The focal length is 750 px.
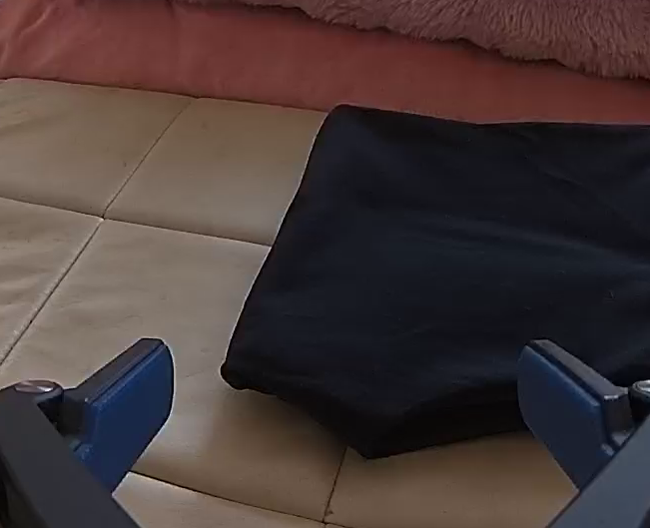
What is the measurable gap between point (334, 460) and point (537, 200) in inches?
7.82

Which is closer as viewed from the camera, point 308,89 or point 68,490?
point 68,490

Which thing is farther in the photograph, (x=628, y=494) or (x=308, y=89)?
(x=308, y=89)

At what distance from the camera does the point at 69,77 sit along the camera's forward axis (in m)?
0.619

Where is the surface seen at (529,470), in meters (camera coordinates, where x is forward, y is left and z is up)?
(0.339, -0.097, -0.101)

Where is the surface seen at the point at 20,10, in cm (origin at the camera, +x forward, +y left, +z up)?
(65.4, 30.2, 24.2)

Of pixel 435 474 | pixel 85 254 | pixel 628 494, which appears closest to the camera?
pixel 628 494

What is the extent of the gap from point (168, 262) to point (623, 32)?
0.392m

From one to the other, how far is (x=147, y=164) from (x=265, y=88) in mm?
126

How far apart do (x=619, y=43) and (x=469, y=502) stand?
1.287ft

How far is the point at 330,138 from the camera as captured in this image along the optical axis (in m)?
0.477

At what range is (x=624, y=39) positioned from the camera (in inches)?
21.18

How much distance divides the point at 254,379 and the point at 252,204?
16.1 cm

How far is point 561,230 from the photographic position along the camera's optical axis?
1.354 feet

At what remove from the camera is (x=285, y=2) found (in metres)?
0.592

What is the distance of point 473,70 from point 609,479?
53.4cm

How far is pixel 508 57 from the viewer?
57.6 centimetres

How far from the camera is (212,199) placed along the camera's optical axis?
0.490 m

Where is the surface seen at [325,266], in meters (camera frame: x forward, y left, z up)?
(0.402, -0.001, -0.002)

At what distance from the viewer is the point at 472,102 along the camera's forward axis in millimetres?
563

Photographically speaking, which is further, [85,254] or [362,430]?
[85,254]

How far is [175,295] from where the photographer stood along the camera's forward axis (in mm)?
427

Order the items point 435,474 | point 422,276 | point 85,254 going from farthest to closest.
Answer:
point 85,254
point 422,276
point 435,474
